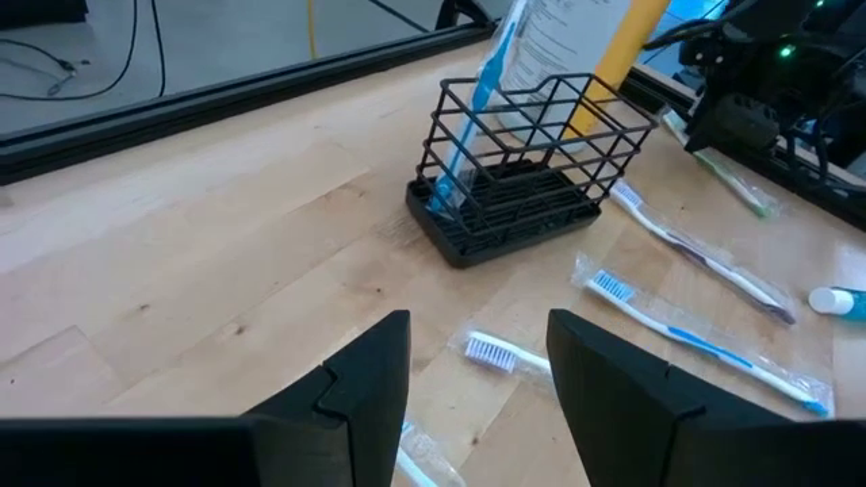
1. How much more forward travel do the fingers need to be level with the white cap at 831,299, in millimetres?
approx. 242 millimetres
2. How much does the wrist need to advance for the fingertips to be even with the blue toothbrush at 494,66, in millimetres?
approx. 196 millimetres
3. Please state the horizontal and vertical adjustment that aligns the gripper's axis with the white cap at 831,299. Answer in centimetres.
33.1 centimetres to the right; 11.5 centimetres down
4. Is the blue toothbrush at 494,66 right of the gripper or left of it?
right
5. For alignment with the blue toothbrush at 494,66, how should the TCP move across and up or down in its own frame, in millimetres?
25 millimetres to the right; 68 millimetres up
